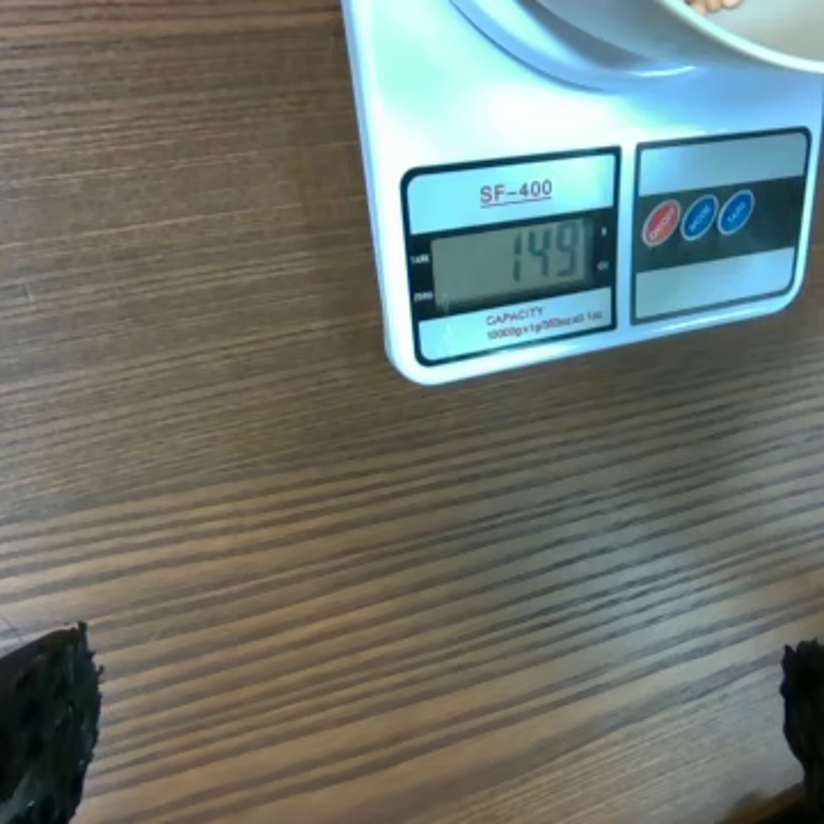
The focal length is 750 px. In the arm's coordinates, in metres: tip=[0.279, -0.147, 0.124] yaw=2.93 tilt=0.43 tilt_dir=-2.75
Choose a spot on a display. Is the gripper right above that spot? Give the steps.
Display: pixel (516, 262)
Going straight down, the gripper lands at: (295, 429)
Offset right in the image ≈ 0.062 m
Offset up in the image ≈ 0.049 m
Image right, in the arm's axes = (cos(yaw), sin(yaw)) = (cos(2.93), sin(2.93)) = (-0.978, 0.210)
Image up, in the arm's axes = (-sin(yaw), cos(yaw)) = (-0.210, -0.978)
Move = offset right · image right + offset up · image up = 0.062 · (-0.978, 0.210) + 0.049 · (-0.210, -0.978) = (-0.071, -0.035) m
Goal = tip + move = (0.279, -0.147) + (-0.071, -0.035) = (0.208, -0.182) m
Length of the move = √((-0.071)² + (-0.035)²) = 0.079 m
Lined up (within 0.02 m)? 0.079 ≥ 0.02, so no
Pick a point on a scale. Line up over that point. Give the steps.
Scale: pixel (591, 172)
Going straight down, the gripper lands at: (295, 429)
Offset right in the image ≈ 0.083 m
Offset up in the image ≈ 0.075 m
Image right, in the arm's axes = (cos(yaw), sin(yaw)) = (cos(2.93), sin(2.93)) = (-0.978, 0.210)
Image up, in the arm's axes = (-sin(yaw), cos(yaw)) = (-0.210, -0.978)
Move = offset right · image right + offset up · image up = 0.083 · (-0.978, 0.210) + 0.075 · (-0.210, -0.978) = (-0.097, -0.056) m
Goal = tip + move = (0.279, -0.147) + (-0.097, -0.056) = (0.182, -0.203) m
Length of the move = √((-0.097)² + (-0.056)²) = 0.112 m
Already lined up (within 0.02 m)? 0.112 ≥ 0.02, so no
